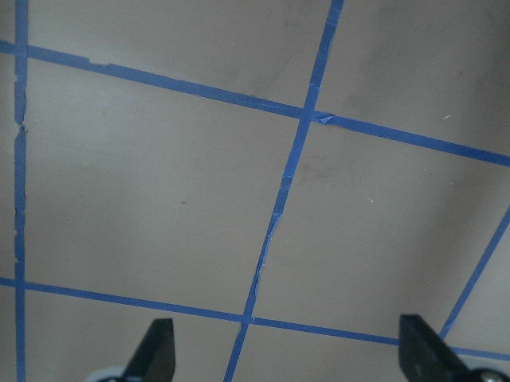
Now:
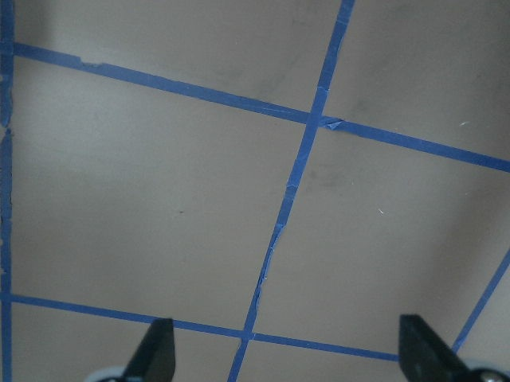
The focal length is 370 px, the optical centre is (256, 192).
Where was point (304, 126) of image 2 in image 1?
[297, 120]
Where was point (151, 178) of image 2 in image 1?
[156, 171]
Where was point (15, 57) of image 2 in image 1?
[28, 59]
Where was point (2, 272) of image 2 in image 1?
[16, 261]
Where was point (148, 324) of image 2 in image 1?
[153, 309]
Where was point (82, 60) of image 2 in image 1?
[91, 61]
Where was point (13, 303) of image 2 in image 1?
[26, 290]
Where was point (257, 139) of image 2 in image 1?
[254, 133]
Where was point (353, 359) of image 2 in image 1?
[348, 342]
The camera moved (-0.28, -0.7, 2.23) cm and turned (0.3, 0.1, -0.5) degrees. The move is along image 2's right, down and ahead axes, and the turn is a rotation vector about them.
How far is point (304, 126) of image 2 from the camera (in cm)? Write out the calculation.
Match in image 1: (297, 120)
Lens distortion: small
With the camera's turn undone = (297, 120) rotated by (-0.3, -0.1, 0.5) degrees = (297, 122)
Shift in x = 297 − 304 = -7 px, too small to triangulate
Depth by eye ≈ 31.1 cm
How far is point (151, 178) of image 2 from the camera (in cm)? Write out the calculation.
Match in image 1: (156, 171)
Lens distortion: small
With the camera's turn undone = (156, 171) rotated by (-0.3, -0.1, 0.5) degrees = (156, 172)
Shift in y = 172 − 178 = -6 px, too small to triangulate
Depth by eye ≈ 32.2 cm
